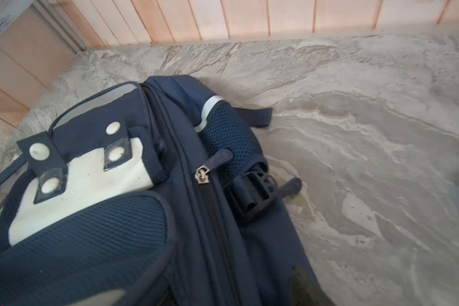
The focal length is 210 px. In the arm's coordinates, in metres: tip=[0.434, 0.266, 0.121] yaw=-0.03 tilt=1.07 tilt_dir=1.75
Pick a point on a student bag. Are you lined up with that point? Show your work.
Student bag: pixel (111, 242)
Going straight down, the gripper lands at: (230, 282)
Offset right in the picture ≈ -0.067 m
Offset up in the picture ≈ 0.020 m
Picture right, in the arm's axes = (cos(yaw), sin(yaw)) = (cos(-0.03), sin(-0.03)) = (1.000, -0.030)
Picture up, in the arm's axes = (-sin(yaw), cos(yaw)) = (0.030, 1.000)
Move = offset right × picture right + offset up × picture up = -0.067 × (1.000, -0.030) + 0.020 × (0.030, 1.000) = (-0.066, 0.022) m
Goal = tip + move = (0.434, 0.266) + (-0.066, 0.022) = (0.368, 0.288) m
Distance to move = √((-0.066)² + 0.022²) = 0.070 m
Lined up (within 0.02 m)? 0.070 ≥ 0.02, so no
